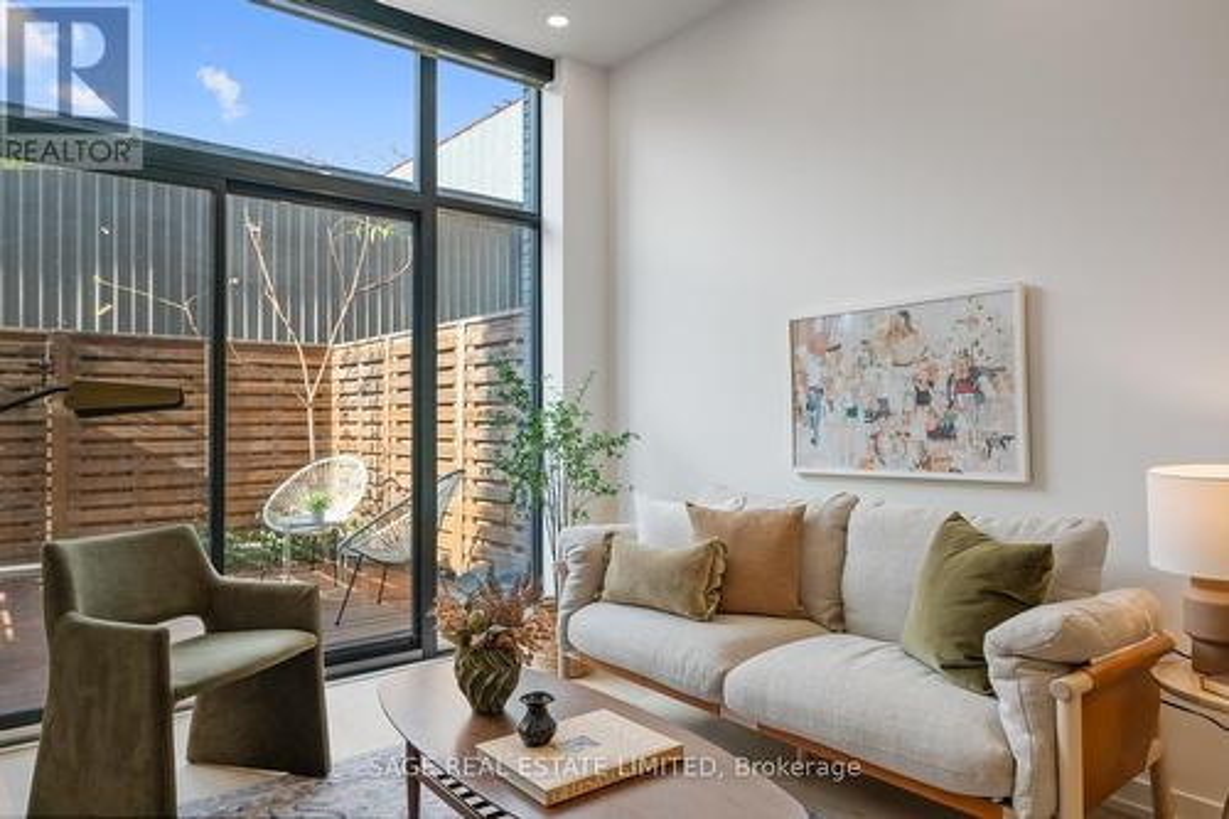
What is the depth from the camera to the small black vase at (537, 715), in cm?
196.7
